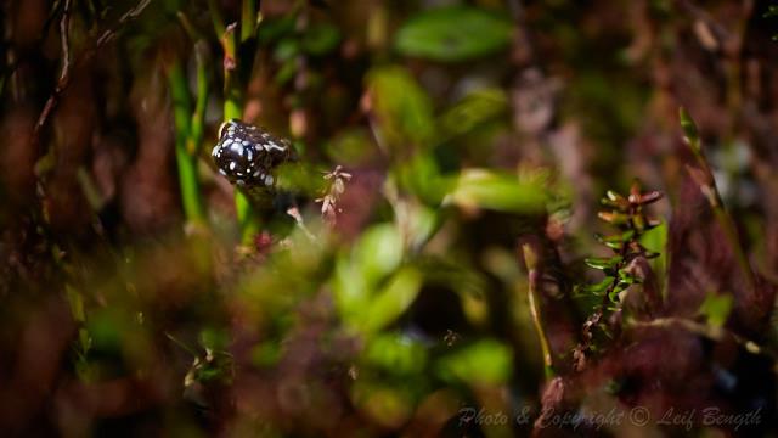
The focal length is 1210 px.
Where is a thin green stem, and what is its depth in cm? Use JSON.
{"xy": [715, 196], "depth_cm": 20.5}
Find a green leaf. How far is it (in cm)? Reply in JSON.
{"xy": [454, 34], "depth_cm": 25.9}
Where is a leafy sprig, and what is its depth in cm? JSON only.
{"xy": [620, 257], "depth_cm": 18.6}
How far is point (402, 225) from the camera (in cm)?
22.5
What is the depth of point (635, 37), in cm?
27.3
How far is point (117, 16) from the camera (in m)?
0.207
